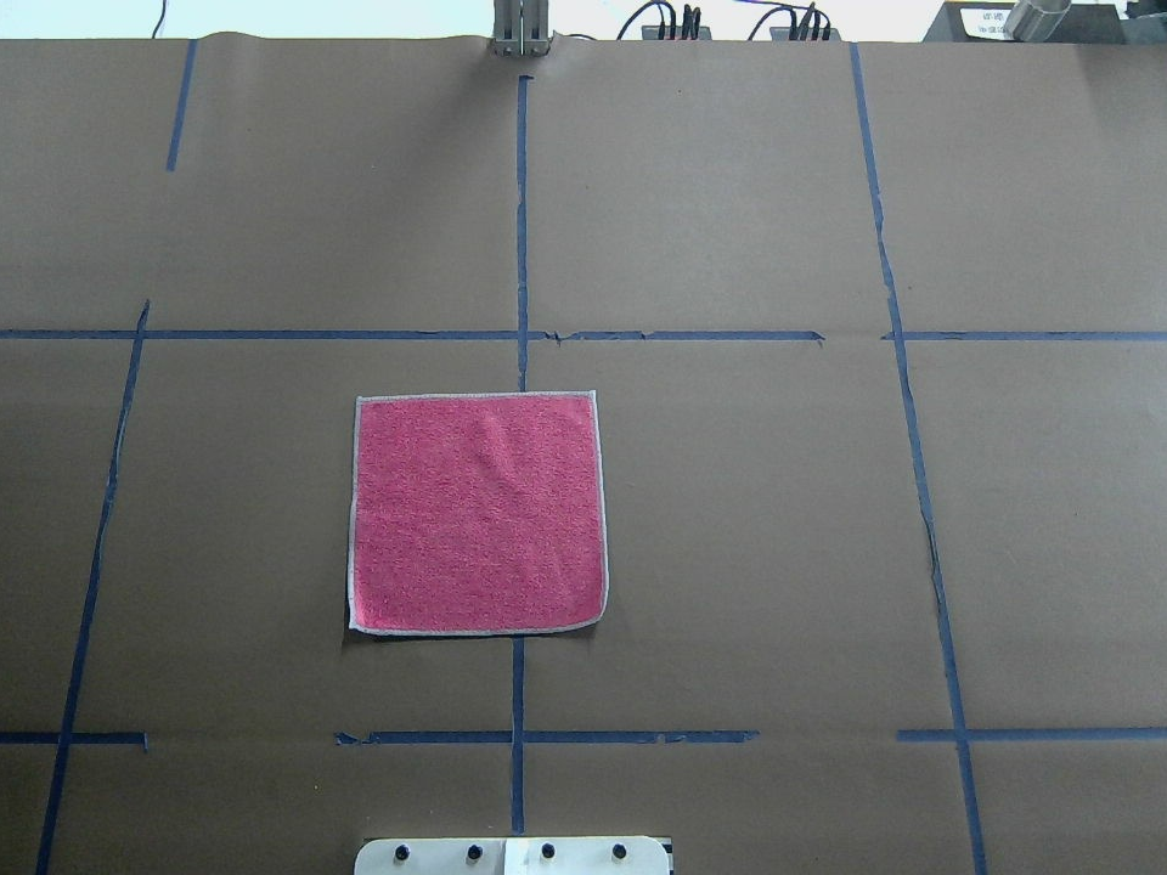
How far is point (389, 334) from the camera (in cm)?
89.7
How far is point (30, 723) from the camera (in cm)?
75.5
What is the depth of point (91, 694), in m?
0.763
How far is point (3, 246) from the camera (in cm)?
93.2
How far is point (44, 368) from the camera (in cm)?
88.4
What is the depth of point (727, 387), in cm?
88.1
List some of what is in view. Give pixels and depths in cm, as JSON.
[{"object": "pink towel with grey back", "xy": [471, 513], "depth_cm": 82.5}, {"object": "aluminium frame post", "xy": [520, 27], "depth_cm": 99.2}, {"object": "black metal plate", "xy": [957, 22], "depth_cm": 110.5}]
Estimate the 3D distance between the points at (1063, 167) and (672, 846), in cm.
86.1
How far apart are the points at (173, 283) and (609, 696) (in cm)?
62.6
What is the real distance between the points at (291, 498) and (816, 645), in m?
0.518
